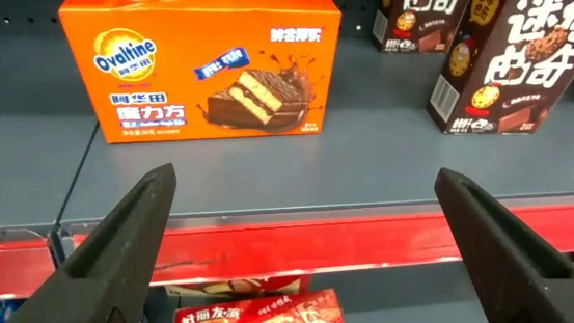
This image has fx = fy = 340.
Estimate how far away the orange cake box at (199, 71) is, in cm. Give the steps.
Physical size ≈ 17.4 cm
Edges: (80, 71), (331, 71)
Size in pixels = 331 - 80 = 251 px
Distance from the camera = focal length * physical size / size in pixels = 340 * 17.4 / 251 = 23.6 cm
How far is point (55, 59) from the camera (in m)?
0.347
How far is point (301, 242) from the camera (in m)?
0.238
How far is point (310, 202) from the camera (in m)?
0.239
